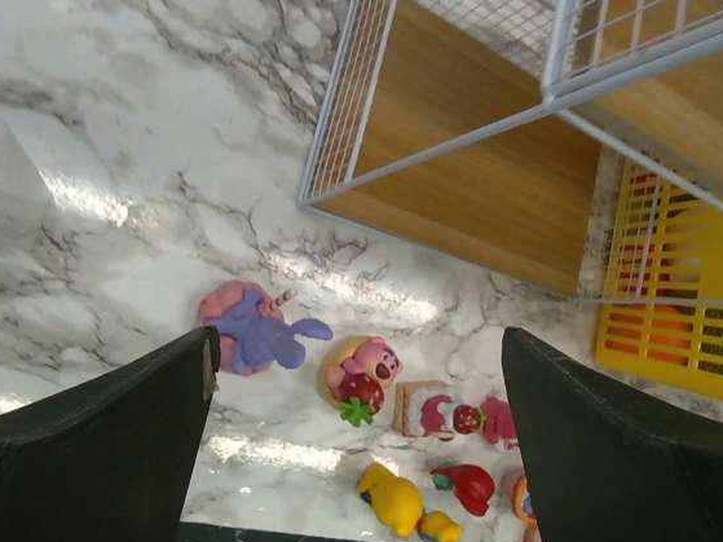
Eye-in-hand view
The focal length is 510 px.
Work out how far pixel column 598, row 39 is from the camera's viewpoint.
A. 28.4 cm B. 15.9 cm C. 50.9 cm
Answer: B
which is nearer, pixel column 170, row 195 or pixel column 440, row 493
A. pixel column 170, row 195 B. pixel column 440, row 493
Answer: A
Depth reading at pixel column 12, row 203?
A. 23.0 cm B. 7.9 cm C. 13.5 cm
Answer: A
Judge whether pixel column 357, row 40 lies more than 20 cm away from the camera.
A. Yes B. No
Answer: A
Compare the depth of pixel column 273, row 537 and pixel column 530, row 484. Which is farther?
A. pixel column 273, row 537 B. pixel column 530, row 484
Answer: A
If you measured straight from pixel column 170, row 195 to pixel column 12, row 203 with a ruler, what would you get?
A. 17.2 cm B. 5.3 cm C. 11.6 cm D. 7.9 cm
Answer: C
